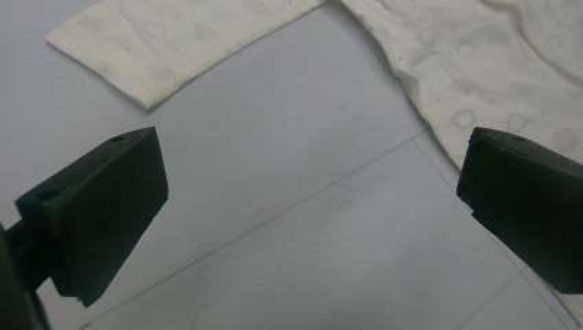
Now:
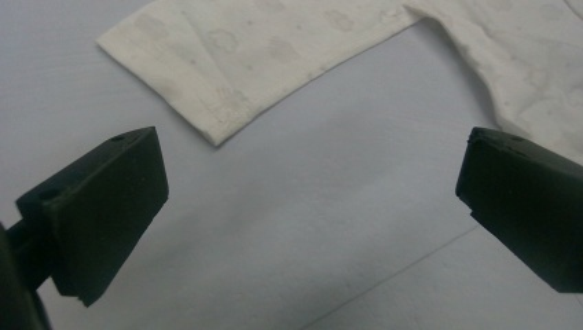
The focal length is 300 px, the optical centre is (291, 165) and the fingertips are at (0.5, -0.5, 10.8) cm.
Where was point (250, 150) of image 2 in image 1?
[177, 111]
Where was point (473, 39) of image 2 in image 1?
[373, 11]
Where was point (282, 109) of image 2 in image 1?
[206, 78]
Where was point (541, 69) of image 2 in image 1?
[427, 28]
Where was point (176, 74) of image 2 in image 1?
[113, 58]
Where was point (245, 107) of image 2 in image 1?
[172, 79]
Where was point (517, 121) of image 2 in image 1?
[411, 72]
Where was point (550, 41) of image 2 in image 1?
[436, 8]
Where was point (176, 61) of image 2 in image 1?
[113, 48]
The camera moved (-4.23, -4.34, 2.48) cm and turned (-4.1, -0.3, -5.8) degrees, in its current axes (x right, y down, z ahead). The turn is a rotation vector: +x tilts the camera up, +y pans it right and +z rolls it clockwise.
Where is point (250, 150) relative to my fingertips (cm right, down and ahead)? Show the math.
Same point in image 1: (177, 111)
Lens distortion: small
Without the rotation = (177, 111) rotated by (4.1, 0.3, 5.8) degrees = (184, 77)
Shift in y = 77 - 150 = -73 px
Pixels from centre = 77 - 165 = -88 px
Depth = (focal length * move down - pixels from centre * move ahead) / shift = (300 * (-4.34) - (-88) * 2.48) / (-73) = (-1302 - (-218.24)) / (-73) = -1083.76 / (-73) = 14.8 cm
Right of the camera = (x - centre x) * depth / focal length = (250 - 291) * 14.8 / 300 = -2.0 cm
Down from the camera = (y - centre y) * depth / focal length = (150 - 165) * 14.8 / 300 = -0.7 cm
Offset = (right, down, depth) - fingertips = (-2.0, -0.7, 14.8) - (0.5, -0.5, 10.8) = (-2.5, -0.2, 4.0) cm
Between the fingers? no
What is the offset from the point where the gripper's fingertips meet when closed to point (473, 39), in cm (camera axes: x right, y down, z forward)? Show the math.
Same point in image 1: (373, 11)
Lens distortion: small
Without the rotation = (373, 11) rotated by (4.1, 0.3, 5.8) degrees = (395, -8)
Shift in x = 395 - 473 = -78 px
Pixels from centre = 395 - 291 = 104 px
Depth = (focal length * move right - pixels from centre * move ahead) / shift = (300 * (-4.23) - 104 * 2.48) / (-78) = (-1269 - 257.92) / (-78) = -1526.92 / (-78) = 19.6 cm
Right of the camera ~ 12.1 cm
Down from the camera ~ -8.3 cm
Offset = (right, down, depth) - fingertips = (12.1, -8.3, 19.6) - (0.5, -0.5, 10.8) = (11.6, -7.8, 8.8) cm
Between the fingers? no
